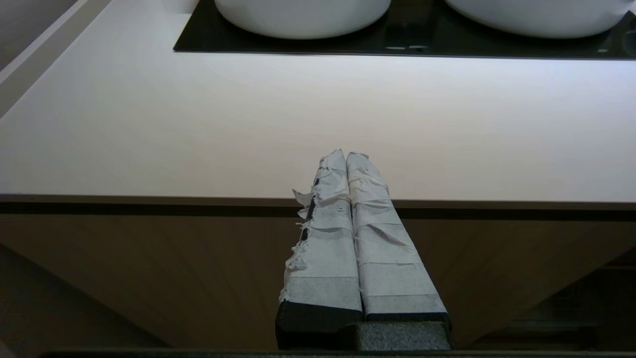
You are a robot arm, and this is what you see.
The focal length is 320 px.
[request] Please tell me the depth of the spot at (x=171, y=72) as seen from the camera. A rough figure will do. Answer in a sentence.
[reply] It's roughly 30 centimetres from the lens.
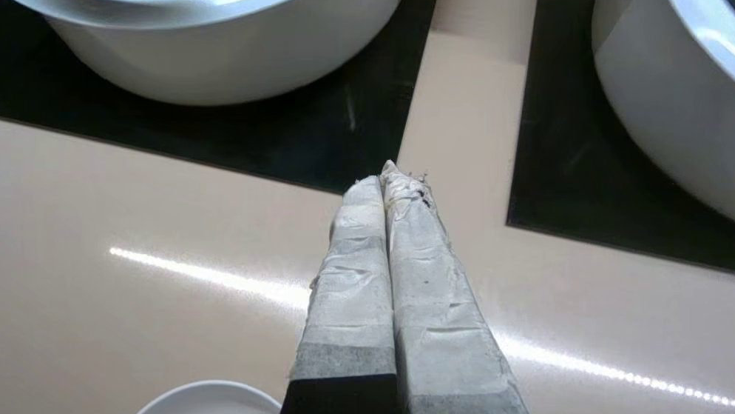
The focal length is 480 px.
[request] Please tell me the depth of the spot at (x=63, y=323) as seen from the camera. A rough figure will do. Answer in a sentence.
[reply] It's roughly 32 centimetres from the lens.
